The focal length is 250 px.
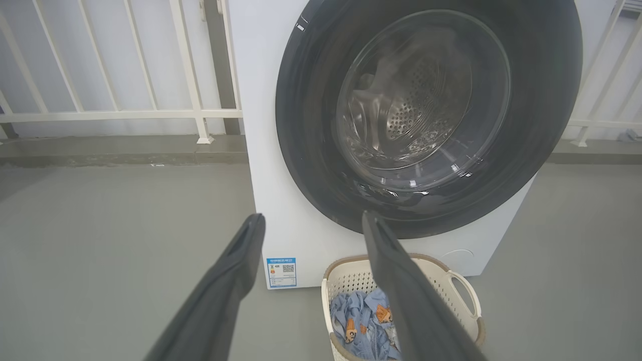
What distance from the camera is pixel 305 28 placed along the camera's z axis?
0.309 m

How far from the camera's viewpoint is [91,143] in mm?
1141

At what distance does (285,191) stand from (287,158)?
0.283 feet

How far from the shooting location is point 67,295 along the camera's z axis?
1.907ft

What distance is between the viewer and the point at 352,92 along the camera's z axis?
41.5cm

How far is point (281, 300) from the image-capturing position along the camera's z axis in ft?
1.974

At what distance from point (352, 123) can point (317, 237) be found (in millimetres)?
251

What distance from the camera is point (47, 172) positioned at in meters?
1.046

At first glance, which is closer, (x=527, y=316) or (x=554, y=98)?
(x=554, y=98)

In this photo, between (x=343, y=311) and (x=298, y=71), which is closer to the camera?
(x=298, y=71)

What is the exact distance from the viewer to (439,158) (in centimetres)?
49.9

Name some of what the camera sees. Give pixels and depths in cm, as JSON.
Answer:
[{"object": "white railing", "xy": [125, 115], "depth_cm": 107.6}]

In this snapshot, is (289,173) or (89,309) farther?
(89,309)

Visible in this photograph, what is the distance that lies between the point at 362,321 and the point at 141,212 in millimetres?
799

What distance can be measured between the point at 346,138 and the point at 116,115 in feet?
3.733

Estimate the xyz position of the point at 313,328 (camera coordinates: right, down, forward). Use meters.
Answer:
(-0.012, 0.337, 0.547)

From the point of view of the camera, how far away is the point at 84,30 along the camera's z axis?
2.935 feet

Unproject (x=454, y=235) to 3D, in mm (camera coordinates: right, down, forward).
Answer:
(314, 140, 576)
